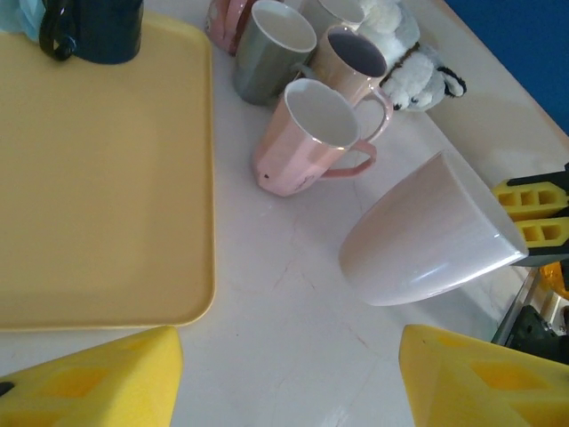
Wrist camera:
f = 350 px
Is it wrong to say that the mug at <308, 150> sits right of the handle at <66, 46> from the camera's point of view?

no

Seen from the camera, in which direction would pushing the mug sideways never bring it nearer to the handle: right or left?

right

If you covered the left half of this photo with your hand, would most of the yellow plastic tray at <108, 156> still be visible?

no

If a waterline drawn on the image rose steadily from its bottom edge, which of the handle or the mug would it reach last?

the handle

